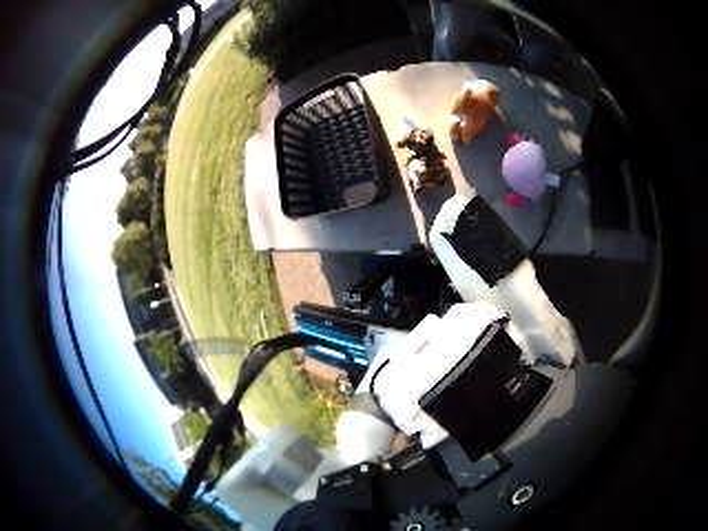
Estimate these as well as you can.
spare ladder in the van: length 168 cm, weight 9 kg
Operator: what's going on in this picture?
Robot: A fisheye view outdoors shows a white and black robot arm by a pale table with a dark basket and a few plush toys, with grass and trees beyond.
Operator: Find the distance between the black basket at (330, 147) and the camera. Use cm. Roughly is fine.
Robot: 48
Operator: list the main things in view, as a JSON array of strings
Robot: ["basket", "stuffed toys", "table", "robot arm", "cables", "grass", "trees", "sky"]
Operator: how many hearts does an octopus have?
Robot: three
Operator: Is the gap between the camera and pixel (412, 173) smaller than 80 centimetres? (Y/N)
Robot: Y
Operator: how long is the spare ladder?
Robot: 168 cm
